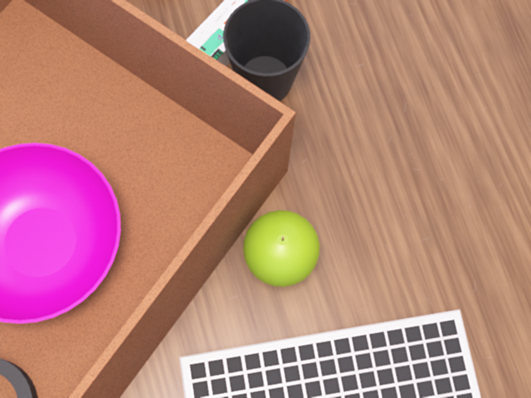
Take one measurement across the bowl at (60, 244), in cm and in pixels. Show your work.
True size ≈ 17.6 cm
Endpoints: (60, 147), (60, 313)
Apparent size = 313 - 147 = 166 px
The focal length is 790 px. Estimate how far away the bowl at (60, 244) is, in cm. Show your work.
Distance from the camera = focal length * true size / apparent size = 790 * 17.6 / 166 = 83.8 cm
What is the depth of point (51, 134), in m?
0.895
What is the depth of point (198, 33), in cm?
89.4
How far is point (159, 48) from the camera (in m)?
0.787
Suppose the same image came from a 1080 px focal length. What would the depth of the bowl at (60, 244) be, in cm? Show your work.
Distance from the camera = focal length * true size / apparent size = 1080 * 17.6 / 166 = 114.5 cm
